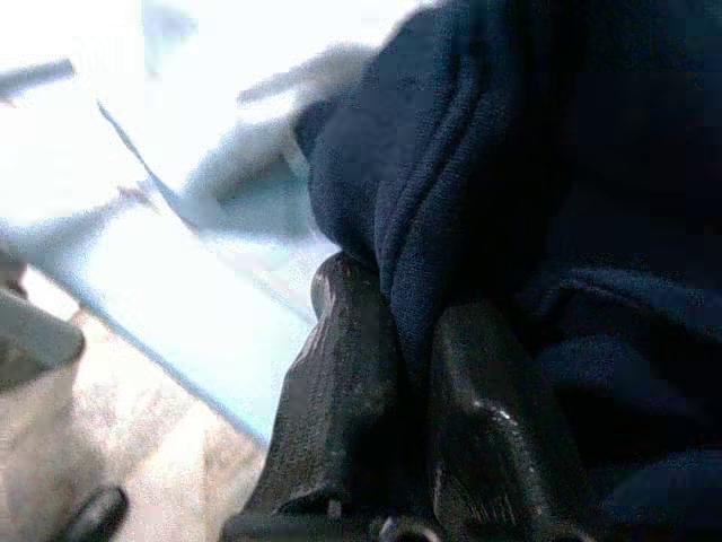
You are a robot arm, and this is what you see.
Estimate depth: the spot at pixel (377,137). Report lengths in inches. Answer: 3.0 in
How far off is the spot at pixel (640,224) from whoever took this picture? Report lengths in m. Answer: 0.082 m
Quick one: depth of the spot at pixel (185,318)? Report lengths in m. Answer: 0.145 m
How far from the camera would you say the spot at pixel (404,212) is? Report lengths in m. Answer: 0.066 m
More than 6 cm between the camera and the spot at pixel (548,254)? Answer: yep
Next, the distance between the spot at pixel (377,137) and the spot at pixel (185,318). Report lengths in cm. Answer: 9.8 cm
